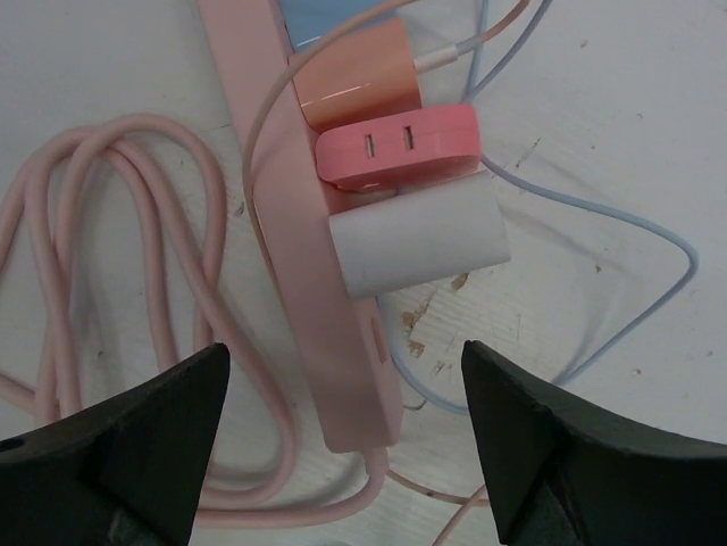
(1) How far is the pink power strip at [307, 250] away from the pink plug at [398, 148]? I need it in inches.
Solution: 1.9
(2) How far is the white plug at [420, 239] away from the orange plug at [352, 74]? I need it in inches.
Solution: 2.4
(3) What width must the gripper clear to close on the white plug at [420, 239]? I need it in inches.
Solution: 1.1
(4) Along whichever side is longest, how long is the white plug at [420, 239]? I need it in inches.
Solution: 2.1
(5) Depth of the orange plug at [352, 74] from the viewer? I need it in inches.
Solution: 5.9
